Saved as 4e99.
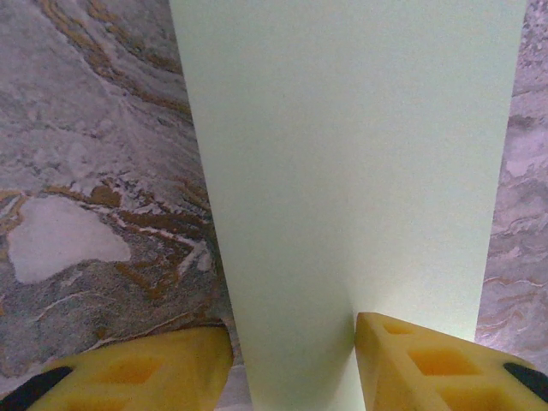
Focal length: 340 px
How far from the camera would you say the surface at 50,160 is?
62 mm

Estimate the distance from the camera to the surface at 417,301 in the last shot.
106 mm

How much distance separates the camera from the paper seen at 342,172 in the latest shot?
81 mm

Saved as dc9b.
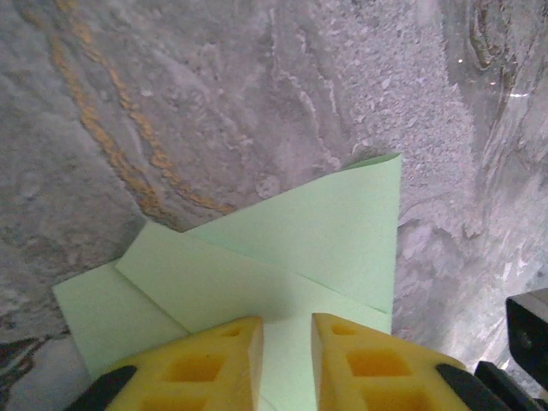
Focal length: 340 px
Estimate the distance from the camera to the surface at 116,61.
50 mm

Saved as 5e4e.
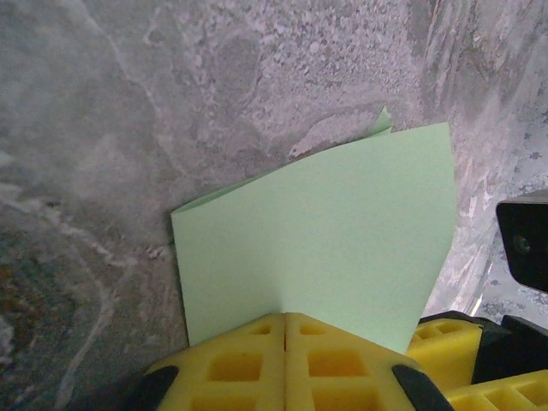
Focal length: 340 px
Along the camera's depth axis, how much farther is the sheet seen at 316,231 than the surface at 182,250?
29 mm

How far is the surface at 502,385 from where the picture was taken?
115 mm

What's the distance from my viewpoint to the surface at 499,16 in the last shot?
184 mm

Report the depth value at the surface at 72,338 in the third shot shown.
51 mm

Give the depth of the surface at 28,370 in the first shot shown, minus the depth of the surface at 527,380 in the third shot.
-41 mm

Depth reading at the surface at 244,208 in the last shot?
71 mm

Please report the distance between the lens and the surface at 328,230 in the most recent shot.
96 mm

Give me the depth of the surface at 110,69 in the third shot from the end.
60 mm

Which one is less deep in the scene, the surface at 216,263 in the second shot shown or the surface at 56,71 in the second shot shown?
The surface at 56,71 in the second shot shown

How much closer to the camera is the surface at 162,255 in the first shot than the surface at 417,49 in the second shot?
26 mm

